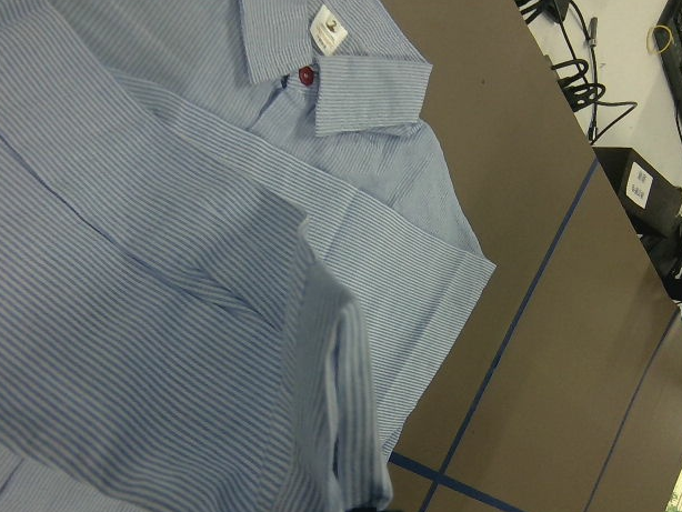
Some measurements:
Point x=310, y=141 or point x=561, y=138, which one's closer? Point x=310, y=141
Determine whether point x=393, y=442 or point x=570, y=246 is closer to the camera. Point x=393, y=442
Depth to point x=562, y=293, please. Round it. About 0.61 m
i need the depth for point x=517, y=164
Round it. About 0.51 m
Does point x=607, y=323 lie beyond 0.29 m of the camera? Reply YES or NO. YES
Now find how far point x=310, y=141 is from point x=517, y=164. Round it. About 0.25 m
